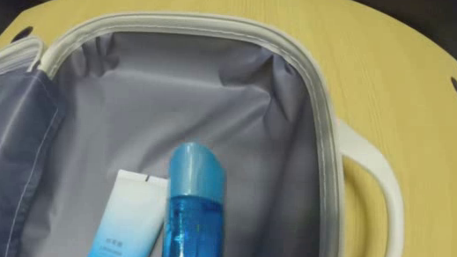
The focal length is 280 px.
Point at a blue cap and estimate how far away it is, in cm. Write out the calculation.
Position in the image: (195, 166)
Edges: (169, 167), (224, 175)
Size in pixels = sqrt((224 - 169)^2 + (175 - 167)^2) = 56 px
Actual size ≈ 3.8 cm
Distance = focal length * actual size / size in pixels = 280 * 3.8 / 56 = 19.0 cm
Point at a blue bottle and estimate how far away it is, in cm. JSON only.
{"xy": [190, 247], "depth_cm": 15.6}
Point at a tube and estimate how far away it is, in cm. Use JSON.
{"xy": [128, 228], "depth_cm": 19.2}
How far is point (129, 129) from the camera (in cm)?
24.8
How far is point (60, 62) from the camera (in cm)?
21.5
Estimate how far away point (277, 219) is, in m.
0.18
